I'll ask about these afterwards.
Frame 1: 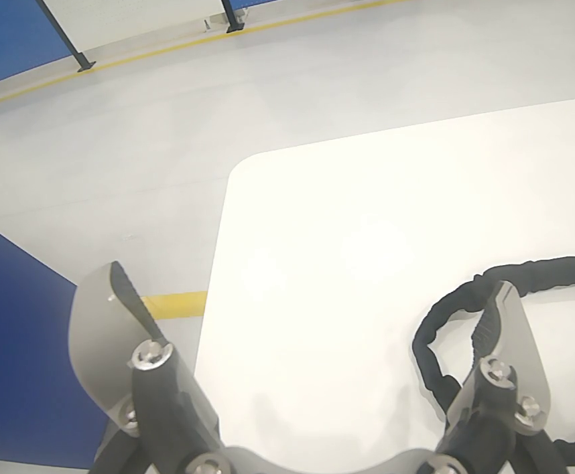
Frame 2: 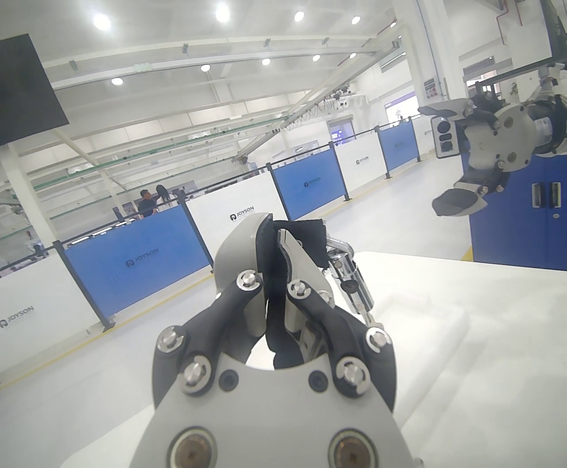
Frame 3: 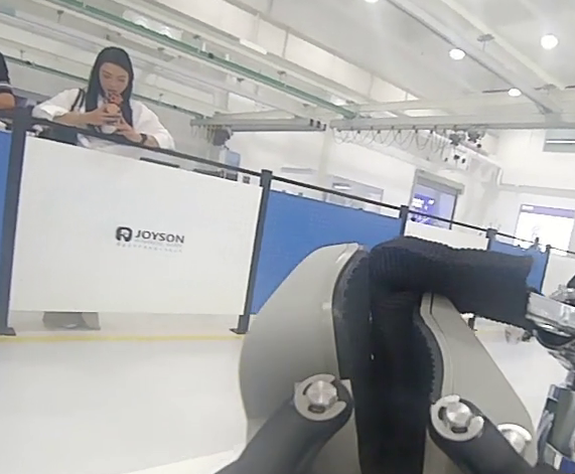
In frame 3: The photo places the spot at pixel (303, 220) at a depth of 11 ft.
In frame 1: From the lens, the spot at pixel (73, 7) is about 9 ft away.
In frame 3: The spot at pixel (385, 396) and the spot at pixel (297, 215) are 11 ft apart.
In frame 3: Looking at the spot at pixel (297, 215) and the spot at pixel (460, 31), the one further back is the spot at pixel (460, 31).
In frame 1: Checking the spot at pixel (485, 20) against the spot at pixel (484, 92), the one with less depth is the spot at pixel (484, 92).
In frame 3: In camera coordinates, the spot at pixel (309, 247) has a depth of 11 ft.
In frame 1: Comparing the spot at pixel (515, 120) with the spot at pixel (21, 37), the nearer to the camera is the spot at pixel (515, 120).
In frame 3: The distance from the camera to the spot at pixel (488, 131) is 18 ft.
